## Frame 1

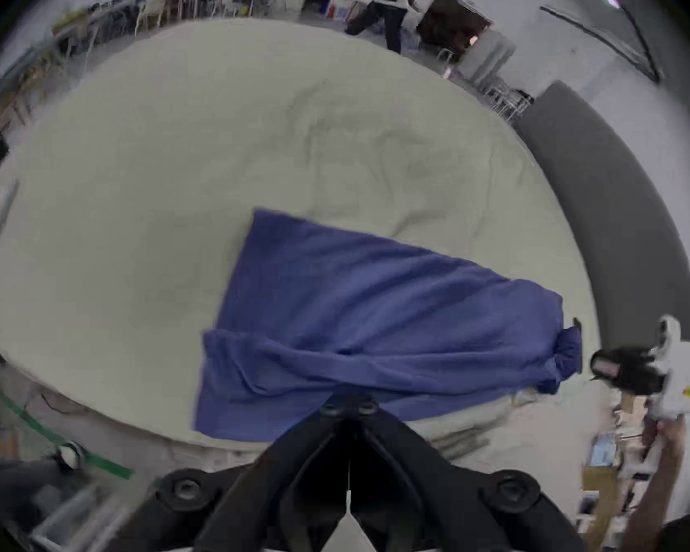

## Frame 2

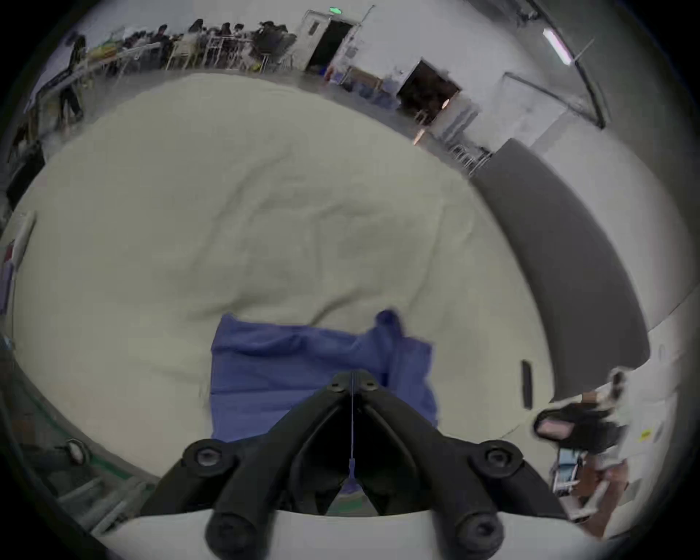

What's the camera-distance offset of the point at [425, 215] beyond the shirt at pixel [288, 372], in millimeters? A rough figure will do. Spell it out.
Three hundred eighty-four millimetres

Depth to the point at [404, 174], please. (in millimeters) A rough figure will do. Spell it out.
Six hundred thirty-seven millimetres

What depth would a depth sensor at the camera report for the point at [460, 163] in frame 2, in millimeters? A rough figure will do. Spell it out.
Four thousand five hundred forty-eight millimetres

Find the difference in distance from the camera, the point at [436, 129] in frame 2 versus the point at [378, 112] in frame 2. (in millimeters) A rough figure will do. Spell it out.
One thousand two hundred one millimetres

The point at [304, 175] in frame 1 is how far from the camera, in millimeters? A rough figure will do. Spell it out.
Two hundred fifty-five millimetres

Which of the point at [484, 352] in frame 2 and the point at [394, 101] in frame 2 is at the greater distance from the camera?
The point at [394, 101] in frame 2

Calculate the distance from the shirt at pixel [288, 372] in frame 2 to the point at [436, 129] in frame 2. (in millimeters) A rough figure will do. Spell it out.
Seven thousand two hundred thirty-one millimetres

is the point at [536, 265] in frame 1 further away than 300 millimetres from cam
Yes

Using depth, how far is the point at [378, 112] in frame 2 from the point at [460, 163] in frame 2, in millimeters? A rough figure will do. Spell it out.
Two thousand five hundred seventy-six millimetres

